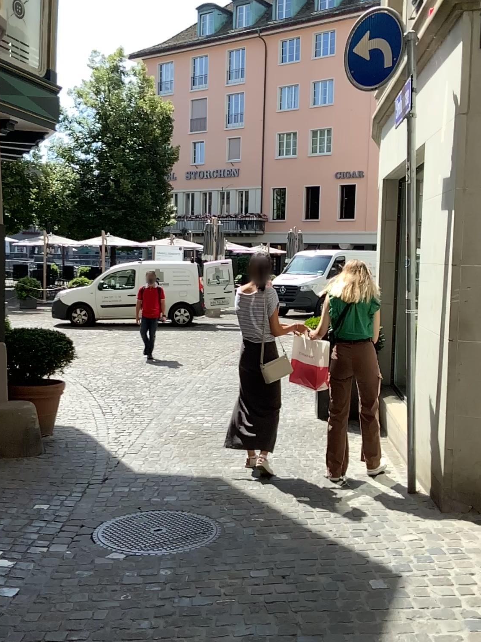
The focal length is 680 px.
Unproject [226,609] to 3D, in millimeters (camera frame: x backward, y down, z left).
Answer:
(-2971, 1234, 57)

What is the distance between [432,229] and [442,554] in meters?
1.93

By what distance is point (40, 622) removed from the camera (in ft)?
9.46

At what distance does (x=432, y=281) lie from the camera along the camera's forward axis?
427cm

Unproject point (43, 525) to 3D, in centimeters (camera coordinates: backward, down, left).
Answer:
(-398, 117, 113)

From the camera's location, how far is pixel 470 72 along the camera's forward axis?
3.98m

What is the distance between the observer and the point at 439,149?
4191 millimetres

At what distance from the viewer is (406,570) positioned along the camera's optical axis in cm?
328

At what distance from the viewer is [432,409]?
4.34 meters

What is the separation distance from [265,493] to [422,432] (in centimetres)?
113

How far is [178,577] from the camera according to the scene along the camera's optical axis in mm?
3309

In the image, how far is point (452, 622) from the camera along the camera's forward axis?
2.78 meters

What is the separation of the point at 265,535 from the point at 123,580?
2.91 feet

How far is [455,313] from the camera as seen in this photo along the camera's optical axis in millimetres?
4150

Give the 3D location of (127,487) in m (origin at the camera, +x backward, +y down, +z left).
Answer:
(-4.80, 1.15, 0.78)
